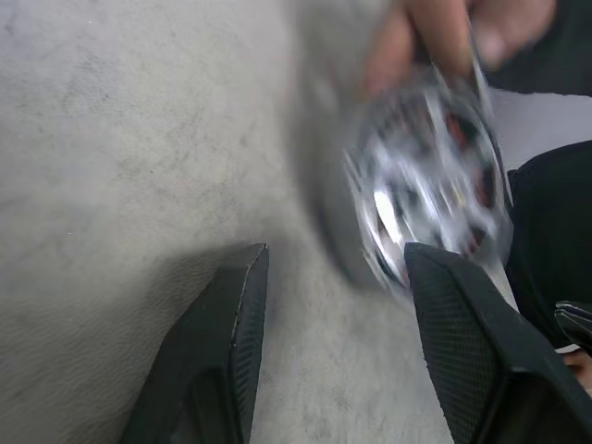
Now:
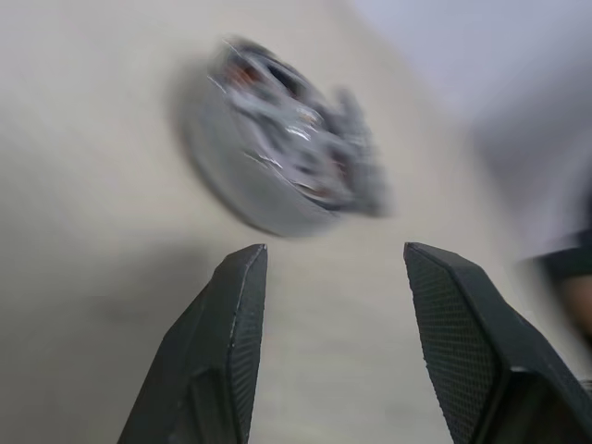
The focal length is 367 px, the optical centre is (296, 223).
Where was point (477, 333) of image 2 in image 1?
on the gripper
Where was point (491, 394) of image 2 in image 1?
on the gripper
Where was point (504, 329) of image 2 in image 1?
on the gripper
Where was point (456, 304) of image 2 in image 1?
on the gripper
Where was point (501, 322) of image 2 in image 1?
on the gripper
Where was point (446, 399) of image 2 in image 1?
on the gripper
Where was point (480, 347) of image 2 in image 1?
on the gripper
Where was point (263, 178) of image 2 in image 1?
moved
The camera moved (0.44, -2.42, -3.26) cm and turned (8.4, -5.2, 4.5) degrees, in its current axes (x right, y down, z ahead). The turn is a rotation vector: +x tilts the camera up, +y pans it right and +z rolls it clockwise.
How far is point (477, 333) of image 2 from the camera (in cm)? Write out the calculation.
Match in image 1: it moves with the camera, so can't triangulate
Estimated depth ≈ 6.3 cm
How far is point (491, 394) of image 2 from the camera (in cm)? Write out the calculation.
Match in image 1: it moves with the camera, so can't triangulate
Estimated depth ≈ 6.0 cm
